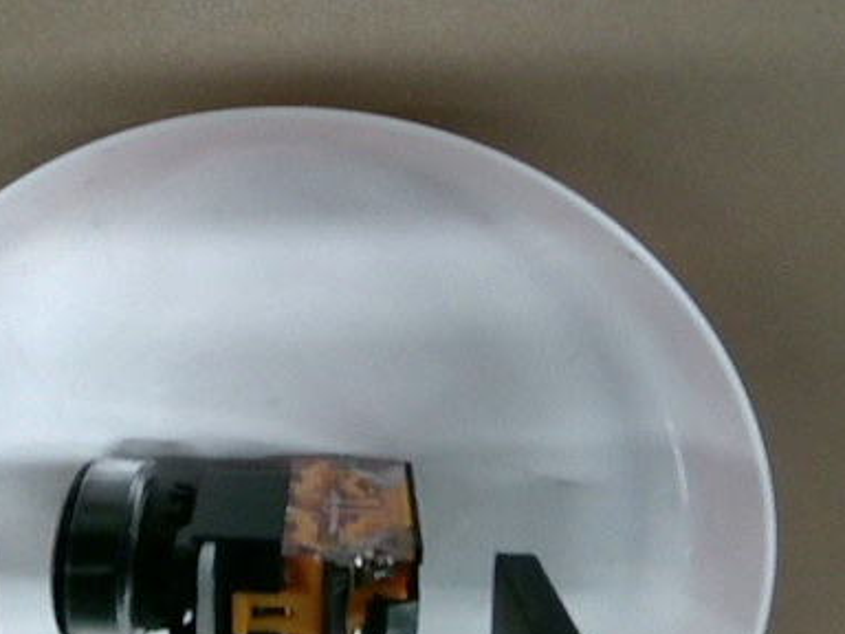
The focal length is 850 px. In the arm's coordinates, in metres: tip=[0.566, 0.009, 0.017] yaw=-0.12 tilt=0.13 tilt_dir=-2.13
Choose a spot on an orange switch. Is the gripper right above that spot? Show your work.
Orange switch: at (249, 580)
Going straight down, the gripper lands at: (250, 573)
Offset right in the picture: about 0.001 m
Offset up in the picture: about 0.008 m
Picture right, in the arm's axes = (cos(yaw), sin(yaw)) = (cos(-0.12), sin(-0.12)) = (0.993, -0.120)
Picture up, in the arm's axes = (-sin(yaw), cos(yaw)) = (0.120, 0.993)
Move = offset right * picture right + offset up * picture up = 0.001 * (0.993, -0.120) + 0.008 * (0.120, 0.993) = (0.002, 0.008) m
Goal = tip + move = (0.566, 0.009) + (0.002, 0.008) = (0.568, 0.017) m
Length of the move = sqrt(0.002^2 + 0.008^2) = 0.008 m
Lined up (within 0.02 m)? 0.008 < 0.02, so yes
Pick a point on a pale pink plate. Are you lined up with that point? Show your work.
Pale pink plate: at (302, 260)
Going straight down, the gripper lands at: (250, 573)
Offset right in the picture: about 0.010 m
Offset up in the picture: about 0.058 m
Picture right, in the arm's axes = (cos(yaw), sin(yaw)) = (cos(-0.12), sin(-0.12)) = (0.993, -0.120)
Picture up, in the arm's axes = (-sin(yaw), cos(yaw)) = (0.120, 0.993)
Move = offset right * picture right + offset up * picture up = 0.010 * (0.993, -0.120) + 0.058 * (0.120, 0.993) = (0.017, 0.056) m
Goal = tip + move = (0.566, 0.009) + (0.017, 0.056) = (0.583, 0.065) m
Length of the move = sqrt(0.017^2 + 0.056^2) = 0.059 m
Lined up (within 0.02 m)? 0.059 >= 0.02, so no
